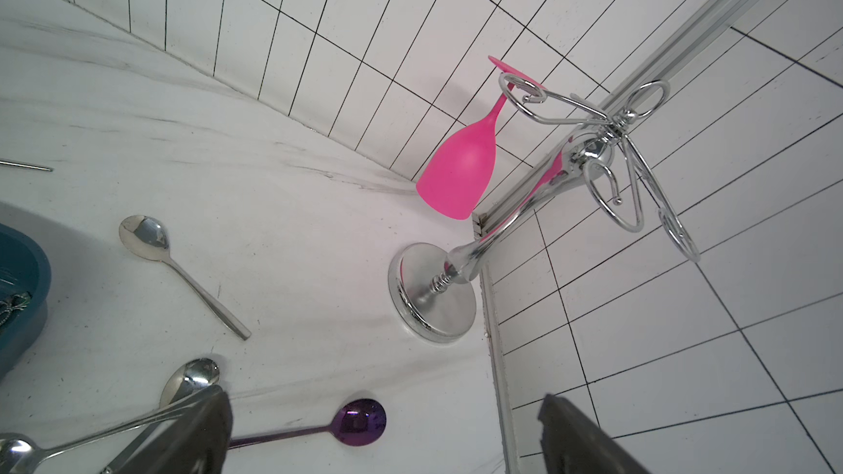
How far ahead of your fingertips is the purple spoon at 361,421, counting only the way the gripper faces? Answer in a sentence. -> To be level with the purple spoon at 361,421, the gripper must still advance 14.8 cm.
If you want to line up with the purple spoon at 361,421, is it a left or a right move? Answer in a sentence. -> For alignment with the purple spoon at 361,421, the direction of travel is left.
